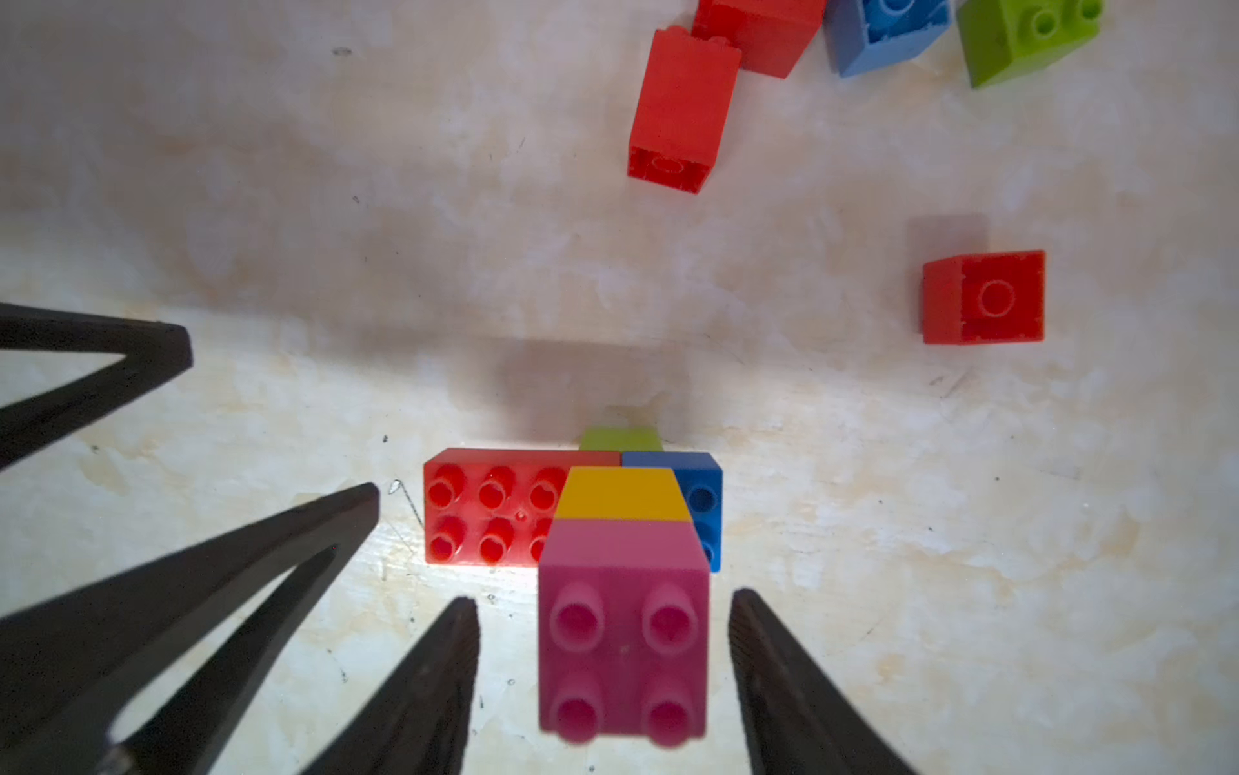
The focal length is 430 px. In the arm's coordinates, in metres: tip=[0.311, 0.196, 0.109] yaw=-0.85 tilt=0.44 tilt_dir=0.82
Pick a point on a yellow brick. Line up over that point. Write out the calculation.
Yellow brick: pixel (620, 494)
Where the gripper would land: (606, 620)
Error right in the image ≈ 0.002 m
Error up in the image ≈ 0.021 m
Image right, in the arm's axes = (cos(yaw), sin(yaw)) = (cos(-0.85), sin(-0.85)) = (0.660, -0.751)
Image up, in the arm's axes = (-sin(yaw), cos(yaw)) = (0.751, 0.660)
Move = error right * image right + error up * image up = 0.002 * (0.660, -0.751) + 0.021 * (0.751, 0.660) = (0.017, 0.012) m
Goal = tip + move = (0.311, 0.196) + (0.017, 0.012) = (0.328, 0.208) m
Distance to move = sqrt(0.017^2 + 0.012^2) = 0.021 m
Lined up already (within 0.02 m)? 0.021 >= 0.02, so no
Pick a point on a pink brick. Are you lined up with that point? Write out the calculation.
Pink brick: pixel (623, 644)
Where the gripper would land: (606, 620)
Error right in the image ≈ 0.003 m
Error up in the image ≈ 0.007 m, ignoring height (the point only appears below the landing spot because of the viewpoint)
Image right, in the arm's axes = (cos(yaw), sin(yaw)) = (cos(-0.85), sin(-0.85)) = (0.660, -0.751)
Image up, in the arm's axes = (-sin(yaw), cos(yaw)) = (0.751, 0.660)
Move = error right * image right + error up * image up = 0.003 * (0.660, -0.751) + 0.007 * (0.751, 0.660) = (0.007, 0.002) m
Goal = tip + move = (0.311, 0.196) + (0.007, 0.002) = (0.318, 0.198) m
Distance to move = sqrt(0.007^2 + 0.002^2) = 0.007 m
Lined up (within 0.02 m)? 0.007 < 0.02, so yes
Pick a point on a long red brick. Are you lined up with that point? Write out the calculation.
Long red brick: pixel (489, 511)
Where the gripper would land: (606, 620)
Error right in the image ≈ -0.039 m
Error up in the image ≈ 0.009 m
Image right, in the arm's axes = (cos(yaw), sin(yaw)) = (cos(-0.85), sin(-0.85)) = (0.660, -0.751)
Image up, in the arm's axes = (-sin(yaw), cos(yaw)) = (0.751, 0.660)
Move = error right * image right + error up * image up = -0.039 * (0.660, -0.751) + 0.009 * (0.751, 0.660) = (-0.019, 0.035) m
Goal = tip + move = (0.311, 0.196) + (-0.019, 0.035) = (0.292, 0.231) m
Distance to move = sqrt((-0.019)^2 + 0.035^2) = 0.040 m
Lined up (within 0.02 m)? 0.040 >= 0.02, so no
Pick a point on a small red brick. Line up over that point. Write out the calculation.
Small red brick: pixel (982, 297)
Where the gripper would land: (606, 620)
Error right in the image ≈ 0.141 m
Error up in the image ≈ 0.077 m
Image right, in the arm's axes = (cos(yaw), sin(yaw)) = (cos(-0.85), sin(-0.85)) = (0.660, -0.751)
Image up, in the arm's axes = (-sin(yaw), cos(yaw)) = (0.751, 0.660)
Move = error right * image right + error up * image up = 0.141 * (0.660, -0.751) + 0.077 * (0.751, 0.660) = (0.151, -0.055) m
Goal = tip + move = (0.311, 0.196) + (0.151, -0.055) = (0.462, 0.141) m
Distance to move = sqrt(0.151^2 + (-0.055)^2) = 0.161 m
Lined up already (within 0.02 m)? 0.161 >= 0.02, so no
